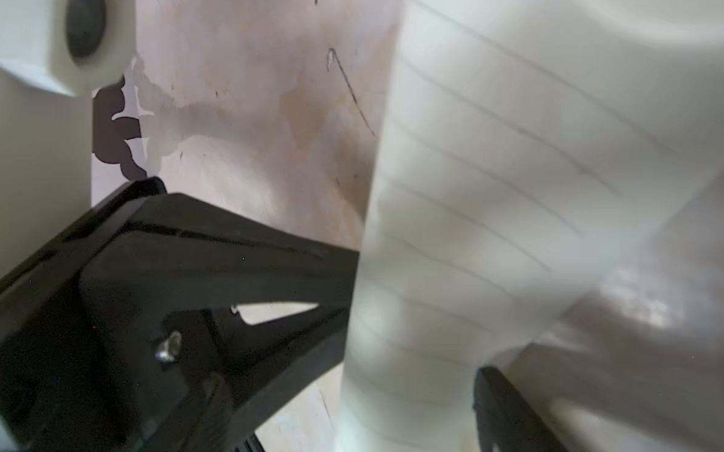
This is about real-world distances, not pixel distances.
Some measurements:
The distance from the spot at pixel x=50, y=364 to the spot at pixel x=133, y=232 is 3.5 cm.
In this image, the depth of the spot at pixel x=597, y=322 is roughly 8.3 cm.
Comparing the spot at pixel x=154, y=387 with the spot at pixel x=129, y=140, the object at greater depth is the spot at pixel x=129, y=140.
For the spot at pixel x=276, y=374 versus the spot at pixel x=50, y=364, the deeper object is the spot at pixel x=276, y=374.
